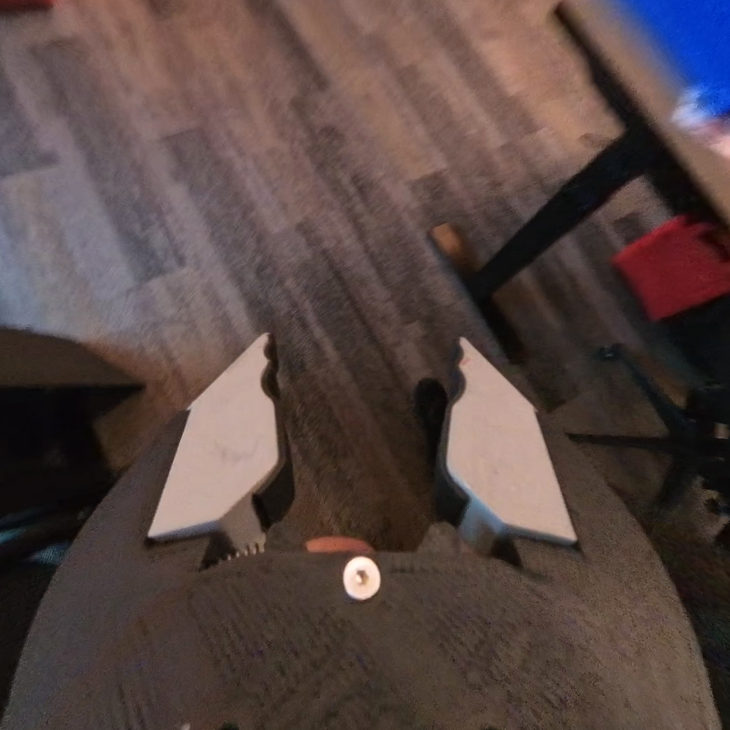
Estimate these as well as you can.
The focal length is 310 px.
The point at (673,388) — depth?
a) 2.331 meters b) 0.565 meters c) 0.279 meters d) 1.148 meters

d

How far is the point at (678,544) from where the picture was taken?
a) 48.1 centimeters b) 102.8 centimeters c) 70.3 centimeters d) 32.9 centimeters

d

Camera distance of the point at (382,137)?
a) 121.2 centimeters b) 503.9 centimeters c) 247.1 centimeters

a

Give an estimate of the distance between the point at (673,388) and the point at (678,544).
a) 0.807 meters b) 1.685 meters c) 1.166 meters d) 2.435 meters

c

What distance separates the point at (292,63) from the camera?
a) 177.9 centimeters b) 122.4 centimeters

b

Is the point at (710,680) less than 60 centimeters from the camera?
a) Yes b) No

a

